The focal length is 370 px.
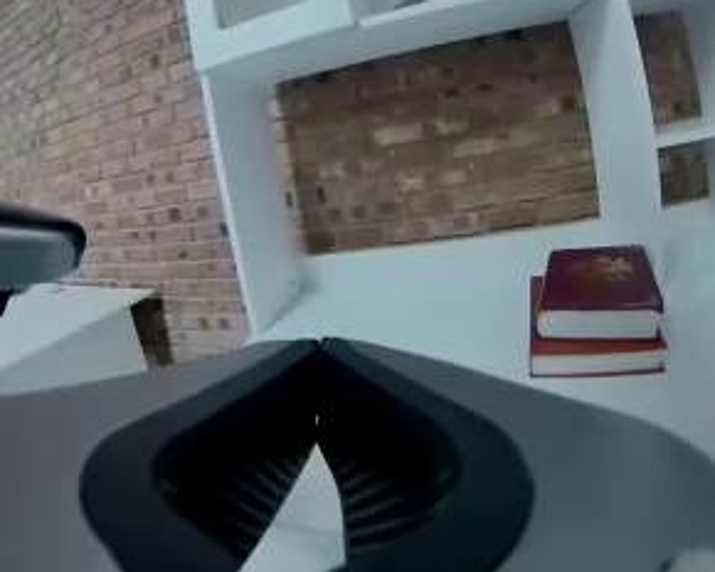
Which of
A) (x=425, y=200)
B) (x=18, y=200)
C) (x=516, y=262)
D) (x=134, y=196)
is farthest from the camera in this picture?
(x=18, y=200)

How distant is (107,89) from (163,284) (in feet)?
2.236

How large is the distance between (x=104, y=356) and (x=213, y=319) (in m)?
0.342

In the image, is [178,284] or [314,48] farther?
[178,284]

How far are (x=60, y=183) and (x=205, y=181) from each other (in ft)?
2.361

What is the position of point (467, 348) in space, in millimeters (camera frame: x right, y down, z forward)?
(166, 99, 590)

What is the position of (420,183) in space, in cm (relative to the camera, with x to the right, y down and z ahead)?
(15.2, -23.5, 86.1)

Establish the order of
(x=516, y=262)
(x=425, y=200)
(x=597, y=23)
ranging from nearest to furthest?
(x=597, y=23) < (x=516, y=262) < (x=425, y=200)

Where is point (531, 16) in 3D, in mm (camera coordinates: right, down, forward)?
(342, -472, 544)

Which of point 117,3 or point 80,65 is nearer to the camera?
point 117,3

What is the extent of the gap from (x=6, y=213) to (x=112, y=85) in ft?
3.803

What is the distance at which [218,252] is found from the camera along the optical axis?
41.99 inches

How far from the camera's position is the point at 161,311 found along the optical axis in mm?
1215

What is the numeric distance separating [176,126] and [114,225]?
452 mm

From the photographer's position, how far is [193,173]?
0.984 metres

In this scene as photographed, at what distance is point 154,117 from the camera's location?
94.3cm

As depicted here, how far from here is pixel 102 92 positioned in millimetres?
953

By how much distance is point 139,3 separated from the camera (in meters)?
0.804

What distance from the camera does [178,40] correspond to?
0.831 metres

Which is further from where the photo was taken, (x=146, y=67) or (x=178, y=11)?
(x=146, y=67)

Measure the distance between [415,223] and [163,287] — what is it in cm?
83.7

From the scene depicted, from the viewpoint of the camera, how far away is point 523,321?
62.4 centimetres

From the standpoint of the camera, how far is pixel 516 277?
30.77 inches
